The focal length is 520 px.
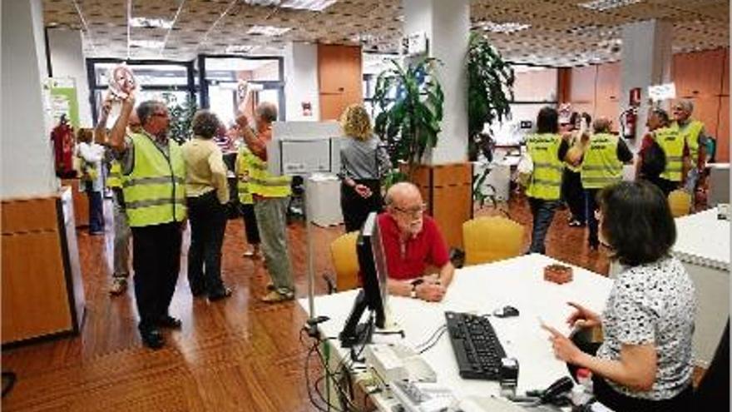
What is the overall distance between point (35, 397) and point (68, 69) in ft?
21.1

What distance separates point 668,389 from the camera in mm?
1476

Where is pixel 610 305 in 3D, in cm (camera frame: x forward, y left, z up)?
(147, -70, -29)

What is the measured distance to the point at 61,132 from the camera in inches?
164

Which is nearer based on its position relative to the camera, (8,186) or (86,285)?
(8,186)

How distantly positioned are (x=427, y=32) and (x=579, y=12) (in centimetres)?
344

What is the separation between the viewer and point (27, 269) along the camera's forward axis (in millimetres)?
3381

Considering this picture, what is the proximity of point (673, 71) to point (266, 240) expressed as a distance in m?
11.9

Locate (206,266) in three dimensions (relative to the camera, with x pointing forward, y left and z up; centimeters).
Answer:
(419, 129, -49)

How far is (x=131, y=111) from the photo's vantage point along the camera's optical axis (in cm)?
302

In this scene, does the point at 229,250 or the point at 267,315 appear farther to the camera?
the point at 229,250

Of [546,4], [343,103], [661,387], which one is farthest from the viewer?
[343,103]

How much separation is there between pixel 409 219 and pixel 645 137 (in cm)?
415

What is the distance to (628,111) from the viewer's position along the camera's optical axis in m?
8.01

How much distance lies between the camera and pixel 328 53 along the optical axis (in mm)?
9117

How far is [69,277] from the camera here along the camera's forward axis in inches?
138

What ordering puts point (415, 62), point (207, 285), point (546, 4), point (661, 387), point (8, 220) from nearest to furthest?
point (661, 387)
point (8, 220)
point (207, 285)
point (415, 62)
point (546, 4)

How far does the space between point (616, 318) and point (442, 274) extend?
1002 mm

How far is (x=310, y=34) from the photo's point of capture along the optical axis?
826cm

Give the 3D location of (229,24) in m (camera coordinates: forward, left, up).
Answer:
(7.19, 1.90, 2.53)

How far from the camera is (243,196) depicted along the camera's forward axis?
17.6 feet

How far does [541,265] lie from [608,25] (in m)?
7.18

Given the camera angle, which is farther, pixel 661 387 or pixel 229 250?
pixel 229 250
